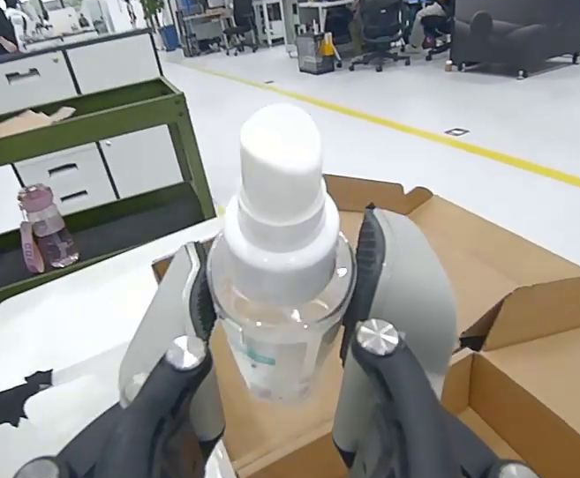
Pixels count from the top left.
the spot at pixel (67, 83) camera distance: 1.67 m
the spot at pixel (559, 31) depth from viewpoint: 3.23 m
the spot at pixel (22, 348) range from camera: 0.56 m
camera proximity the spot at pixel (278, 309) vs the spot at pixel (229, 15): The spot at pixel (278, 309)
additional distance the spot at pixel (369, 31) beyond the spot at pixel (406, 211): 3.45 m
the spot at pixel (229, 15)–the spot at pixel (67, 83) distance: 5.00 m
